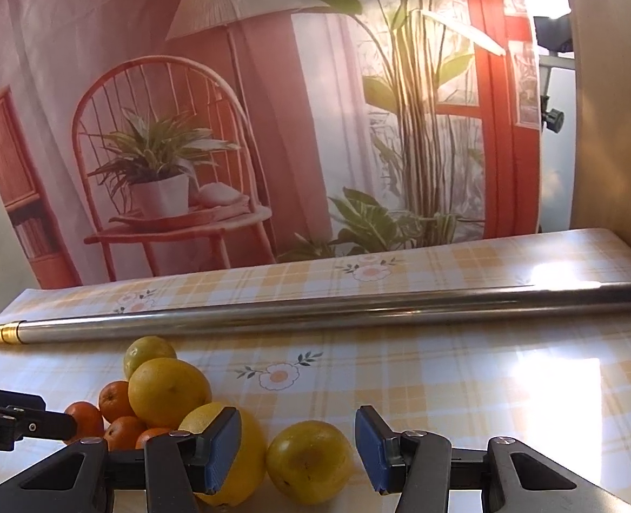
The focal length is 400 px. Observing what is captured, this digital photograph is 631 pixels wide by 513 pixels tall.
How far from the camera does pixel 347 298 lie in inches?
12.93

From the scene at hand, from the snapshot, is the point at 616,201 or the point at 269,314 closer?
the point at 269,314

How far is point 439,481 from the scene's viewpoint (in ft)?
0.222

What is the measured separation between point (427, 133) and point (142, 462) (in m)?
0.651

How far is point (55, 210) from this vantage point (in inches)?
32.47

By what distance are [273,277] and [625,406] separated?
1.198ft

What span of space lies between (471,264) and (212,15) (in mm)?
568

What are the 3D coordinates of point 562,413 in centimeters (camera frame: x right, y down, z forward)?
(16.4, 9.6, 21.5)

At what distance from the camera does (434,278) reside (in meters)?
0.390

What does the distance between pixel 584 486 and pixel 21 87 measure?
1044 millimetres

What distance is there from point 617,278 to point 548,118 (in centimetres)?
56.0

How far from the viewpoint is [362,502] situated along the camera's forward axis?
192 millimetres

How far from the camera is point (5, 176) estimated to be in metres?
0.794

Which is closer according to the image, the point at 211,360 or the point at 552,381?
the point at 552,381

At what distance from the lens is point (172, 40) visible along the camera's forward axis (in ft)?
2.025

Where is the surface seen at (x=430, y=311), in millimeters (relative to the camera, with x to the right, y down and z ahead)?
(91, 42, 310)

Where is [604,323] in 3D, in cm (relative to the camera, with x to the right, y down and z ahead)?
(24.8, 4.6, 27.8)

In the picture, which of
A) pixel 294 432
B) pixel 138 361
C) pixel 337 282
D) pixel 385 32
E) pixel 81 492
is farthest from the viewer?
pixel 385 32

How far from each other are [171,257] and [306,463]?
0.740m

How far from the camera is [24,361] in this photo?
0.371m

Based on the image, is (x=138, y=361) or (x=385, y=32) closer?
(x=138, y=361)

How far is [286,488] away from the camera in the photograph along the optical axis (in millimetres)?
183

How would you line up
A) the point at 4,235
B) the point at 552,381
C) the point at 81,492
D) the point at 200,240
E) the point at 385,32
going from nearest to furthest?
the point at 81,492 → the point at 552,381 → the point at 385,32 → the point at 200,240 → the point at 4,235
